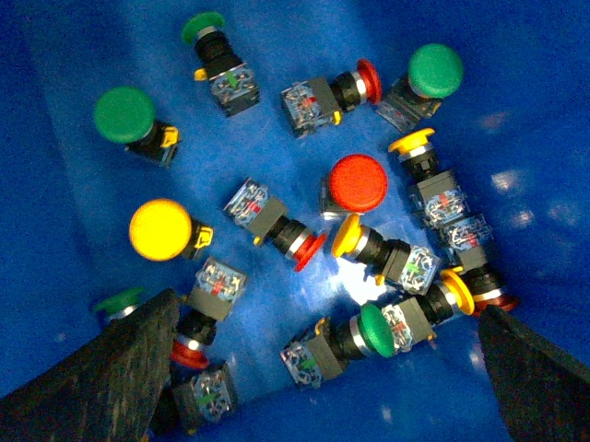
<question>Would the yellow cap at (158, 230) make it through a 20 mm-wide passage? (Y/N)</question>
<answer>N.</answer>
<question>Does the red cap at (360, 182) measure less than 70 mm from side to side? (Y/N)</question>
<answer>Y.</answer>
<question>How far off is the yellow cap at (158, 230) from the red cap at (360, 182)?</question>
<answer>Approx. 132 mm.</answer>
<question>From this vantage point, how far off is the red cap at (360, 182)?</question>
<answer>Approx. 237 mm.</answer>
